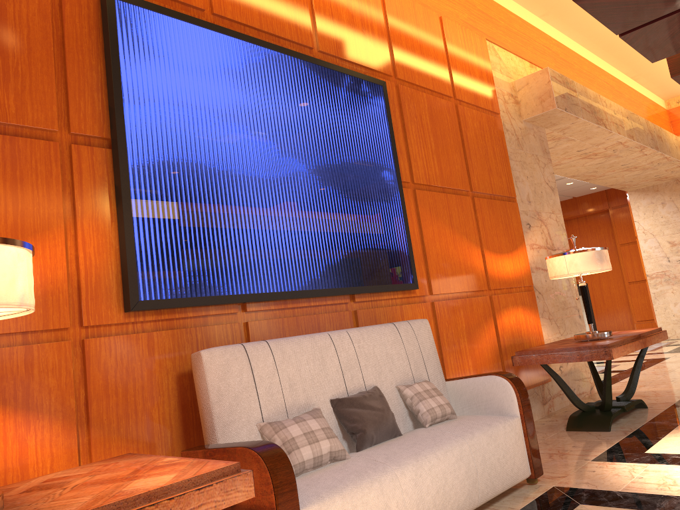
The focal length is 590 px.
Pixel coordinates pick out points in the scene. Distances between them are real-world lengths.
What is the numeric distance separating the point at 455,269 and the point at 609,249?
9.83 m

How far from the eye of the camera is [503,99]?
5669mm

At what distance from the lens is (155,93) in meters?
2.71

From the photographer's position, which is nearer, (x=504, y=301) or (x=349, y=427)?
(x=349, y=427)

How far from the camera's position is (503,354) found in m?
4.56

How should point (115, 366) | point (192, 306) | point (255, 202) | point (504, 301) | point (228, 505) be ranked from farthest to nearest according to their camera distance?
point (504, 301) → point (255, 202) → point (192, 306) → point (115, 366) → point (228, 505)

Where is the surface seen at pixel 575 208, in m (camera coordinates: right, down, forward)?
(5.18, -0.50, 12.95)

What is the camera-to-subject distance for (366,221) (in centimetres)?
361

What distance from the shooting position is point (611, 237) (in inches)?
502

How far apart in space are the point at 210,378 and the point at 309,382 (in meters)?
0.50

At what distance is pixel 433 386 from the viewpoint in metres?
3.17

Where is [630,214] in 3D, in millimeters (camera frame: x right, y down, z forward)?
(6009, -344, 12171)

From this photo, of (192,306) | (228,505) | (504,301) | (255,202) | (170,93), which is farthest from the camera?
(504,301)

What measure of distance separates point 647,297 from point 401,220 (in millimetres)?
10012

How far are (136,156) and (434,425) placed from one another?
192 cm

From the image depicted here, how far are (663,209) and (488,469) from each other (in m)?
9.45

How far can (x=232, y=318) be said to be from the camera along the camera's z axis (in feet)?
9.32

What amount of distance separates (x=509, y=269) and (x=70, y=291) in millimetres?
3588

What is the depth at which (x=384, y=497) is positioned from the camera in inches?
88.4

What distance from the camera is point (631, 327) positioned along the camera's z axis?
1244cm

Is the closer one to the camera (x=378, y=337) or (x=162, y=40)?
(x=162, y=40)

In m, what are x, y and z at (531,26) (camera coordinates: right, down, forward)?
(2.14, -2.29, 6.57)

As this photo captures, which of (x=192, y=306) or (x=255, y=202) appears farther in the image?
(x=255, y=202)
